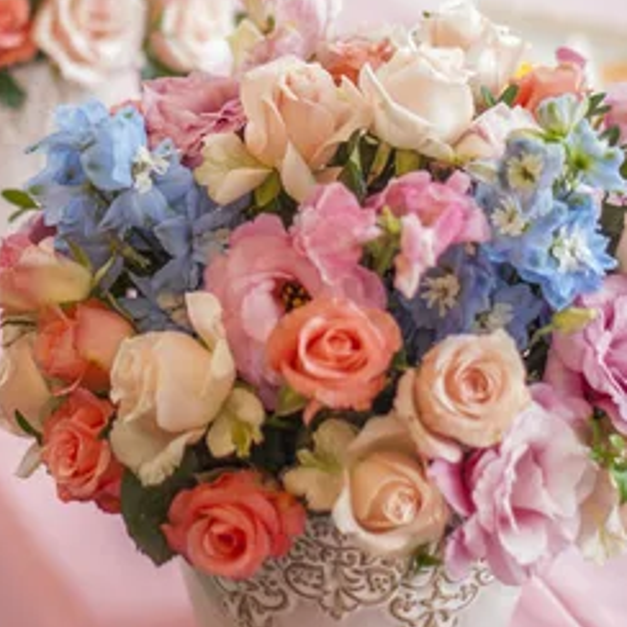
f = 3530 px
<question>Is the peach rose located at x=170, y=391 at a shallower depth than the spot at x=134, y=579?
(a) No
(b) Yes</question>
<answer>(b) Yes</answer>
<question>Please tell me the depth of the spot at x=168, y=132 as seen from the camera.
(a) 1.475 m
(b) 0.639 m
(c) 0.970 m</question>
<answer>(a) 1.475 m</answer>
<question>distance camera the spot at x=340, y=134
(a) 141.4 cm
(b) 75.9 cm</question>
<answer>(a) 141.4 cm</answer>
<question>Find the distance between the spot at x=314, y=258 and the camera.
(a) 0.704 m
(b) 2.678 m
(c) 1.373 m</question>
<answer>(c) 1.373 m</answer>
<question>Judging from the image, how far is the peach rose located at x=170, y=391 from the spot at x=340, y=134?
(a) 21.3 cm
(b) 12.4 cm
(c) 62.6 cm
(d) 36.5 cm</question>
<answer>(b) 12.4 cm</answer>
